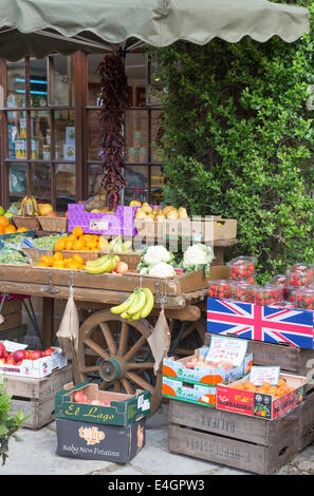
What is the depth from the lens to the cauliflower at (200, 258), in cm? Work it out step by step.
Edges: (183, 255), (212, 262)
Real size across the line of sight ~ 22.0 cm
Apparent size = sqrt((212 - 183)**2 + (262 - 255)**2) = 30 px
Focal length ~ 690 px
Depth = focal length * real size / apparent size = 690 * 22.0 / 30 = 506.0 cm
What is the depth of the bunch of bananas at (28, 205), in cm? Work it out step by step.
Edges: (29, 194), (29, 216)
Real size across the line of sight ~ 20.2 cm
Apparent size = 216 - 194 = 22 px
Depth = focal length * real size / apparent size = 690 * 20.2 / 22 = 633.5 cm
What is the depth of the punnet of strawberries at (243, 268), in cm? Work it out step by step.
Edges: (228, 266), (255, 266)
Real size across the line of sight ~ 20.2 cm
Apparent size = 255 - 228 = 27 px
Depth = focal length * real size / apparent size = 690 * 20.2 / 27 = 516.2 cm
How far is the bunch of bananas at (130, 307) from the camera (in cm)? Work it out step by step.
Edges: (115, 314), (149, 289)
Real size across the line of sight ~ 29.4 cm
Apparent size = sqrt((149 - 115)**2 + (314 - 289)**2) = 42 px
Depth = focal length * real size / apparent size = 690 * 29.4 / 42 = 483.0 cm
